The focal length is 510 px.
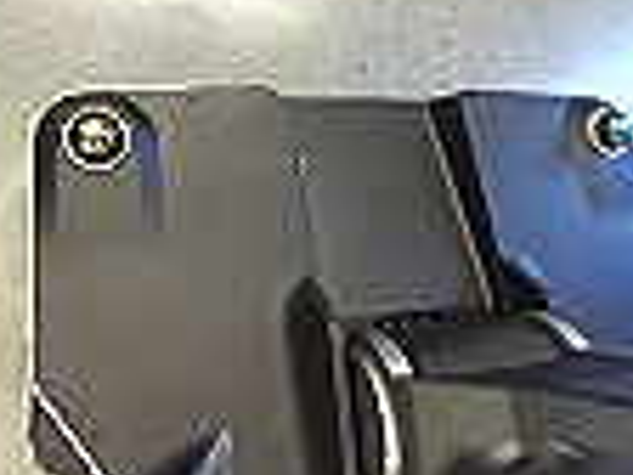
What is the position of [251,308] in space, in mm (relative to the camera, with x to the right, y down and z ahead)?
(-54, 59, 428)

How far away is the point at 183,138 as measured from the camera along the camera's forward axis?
45.3cm

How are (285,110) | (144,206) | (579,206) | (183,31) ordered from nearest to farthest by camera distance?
(144,206), (285,110), (579,206), (183,31)

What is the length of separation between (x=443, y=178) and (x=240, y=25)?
44.8 centimetres

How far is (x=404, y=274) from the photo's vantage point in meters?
0.51

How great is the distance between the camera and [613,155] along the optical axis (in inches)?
23.00

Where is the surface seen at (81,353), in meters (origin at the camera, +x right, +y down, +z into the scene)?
(-0.182, 0.090, 0.394)

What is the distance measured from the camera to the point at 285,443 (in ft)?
1.32

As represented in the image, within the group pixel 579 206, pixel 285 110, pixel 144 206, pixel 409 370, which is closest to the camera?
pixel 409 370

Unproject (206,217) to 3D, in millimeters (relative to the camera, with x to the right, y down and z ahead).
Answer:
(-95, -17, 440)

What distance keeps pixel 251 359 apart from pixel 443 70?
28.27 inches

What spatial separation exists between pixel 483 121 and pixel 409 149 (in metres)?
0.08

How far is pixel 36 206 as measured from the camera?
1.325 feet

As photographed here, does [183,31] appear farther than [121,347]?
Yes

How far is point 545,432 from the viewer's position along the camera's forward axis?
282mm

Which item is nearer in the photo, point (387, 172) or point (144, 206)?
point (144, 206)

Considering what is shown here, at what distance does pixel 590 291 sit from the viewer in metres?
0.53

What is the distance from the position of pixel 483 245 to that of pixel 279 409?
26.2cm

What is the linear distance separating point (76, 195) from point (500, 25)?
2.890 ft

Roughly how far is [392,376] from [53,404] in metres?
0.25

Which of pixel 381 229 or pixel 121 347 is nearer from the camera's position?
pixel 121 347

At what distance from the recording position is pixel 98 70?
729mm

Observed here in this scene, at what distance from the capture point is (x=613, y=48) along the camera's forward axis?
3.587ft
